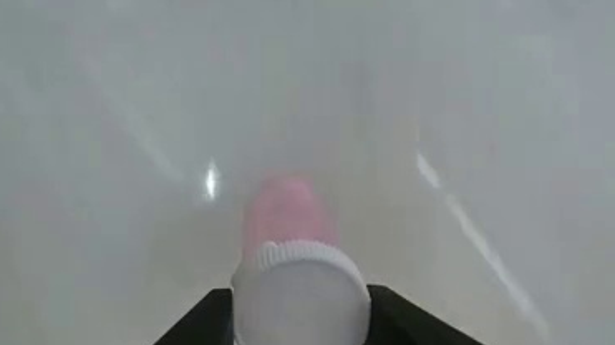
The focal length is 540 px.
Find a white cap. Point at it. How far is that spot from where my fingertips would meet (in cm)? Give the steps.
Where the fingertips would meet: pixel (313, 316), depth ≈ 10.9 cm
White cap: pixel (302, 299), depth ≈ 9.7 cm
Ahead = object depth - fingertip depth = 9.7 - 10.9 = -1.2 cm
Right of the fingertips ≈ -0.3 cm
Down from the fingertips ≈ -0.5 cm
Distance = √(ahead² + right² + down²) = √((-1.2)² + (-0.3)² + (-0.5)²) = 1.3 cm
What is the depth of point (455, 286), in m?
0.213
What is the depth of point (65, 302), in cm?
22.9
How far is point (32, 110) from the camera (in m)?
0.228
